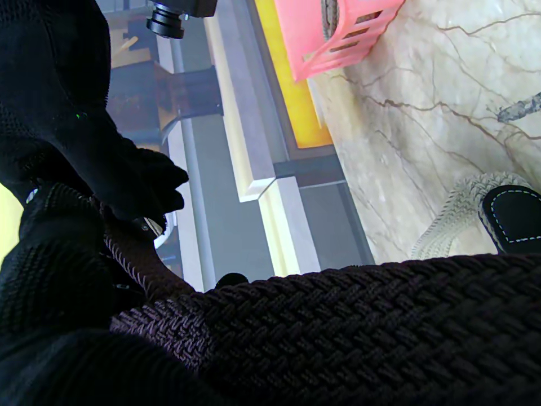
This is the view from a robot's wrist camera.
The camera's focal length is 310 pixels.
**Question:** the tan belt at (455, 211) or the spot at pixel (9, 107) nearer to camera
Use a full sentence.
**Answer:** Of the tan belt at (455, 211) and the spot at pixel (9, 107), the lower depth value goes to the spot at pixel (9, 107).

